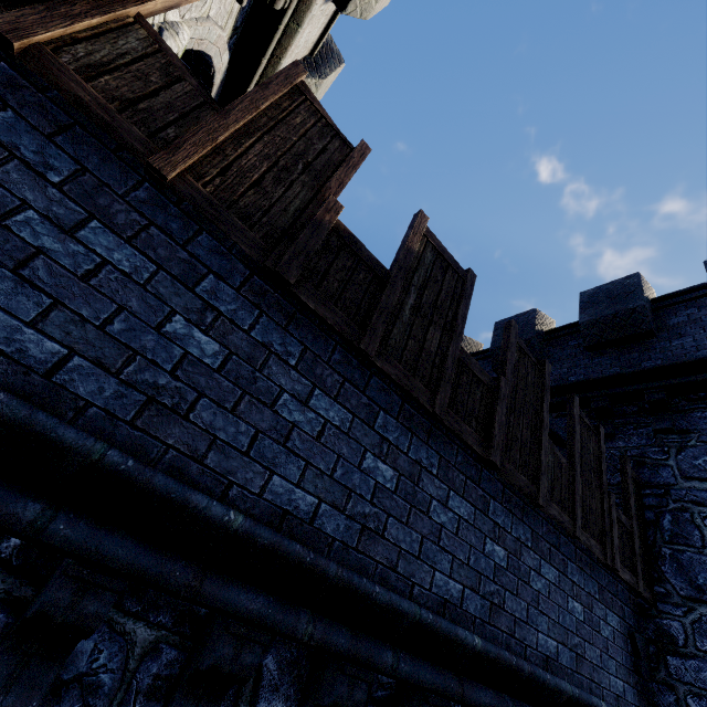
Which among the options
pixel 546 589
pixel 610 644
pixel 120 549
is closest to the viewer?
pixel 120 549

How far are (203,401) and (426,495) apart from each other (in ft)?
7.48

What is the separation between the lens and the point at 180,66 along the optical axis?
8.66ft

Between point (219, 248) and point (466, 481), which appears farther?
point (466, 481)

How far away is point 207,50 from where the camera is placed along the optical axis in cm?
436

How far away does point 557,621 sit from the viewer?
13.9ft

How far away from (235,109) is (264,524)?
124 inches

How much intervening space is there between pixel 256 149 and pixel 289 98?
864mm

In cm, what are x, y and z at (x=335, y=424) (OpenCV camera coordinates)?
(-15, 60, 297)

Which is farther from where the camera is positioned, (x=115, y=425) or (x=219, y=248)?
(x=219, y=248)

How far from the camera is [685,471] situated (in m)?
6.43

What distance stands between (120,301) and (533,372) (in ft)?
16.4

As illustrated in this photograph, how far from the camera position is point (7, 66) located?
2.15 meters

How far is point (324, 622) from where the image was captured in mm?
2562

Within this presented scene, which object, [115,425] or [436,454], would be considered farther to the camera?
[436,454]

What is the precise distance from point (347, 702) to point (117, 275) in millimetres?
3350

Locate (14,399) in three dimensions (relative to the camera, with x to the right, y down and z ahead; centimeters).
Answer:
(-167, 23, 175)

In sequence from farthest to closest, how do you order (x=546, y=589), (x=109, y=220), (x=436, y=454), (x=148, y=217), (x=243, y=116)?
(x=546, y=589) > (x=436, y=454) > (x=243, y=116) > (x=148, y=217) > (x=109, y=220)

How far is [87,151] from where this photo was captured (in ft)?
7.58

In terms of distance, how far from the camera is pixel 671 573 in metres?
5.75

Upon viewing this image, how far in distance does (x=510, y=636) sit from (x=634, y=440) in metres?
5.70

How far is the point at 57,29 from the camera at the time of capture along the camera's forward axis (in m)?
2.12

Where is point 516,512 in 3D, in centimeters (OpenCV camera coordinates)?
(199, 193, 431)
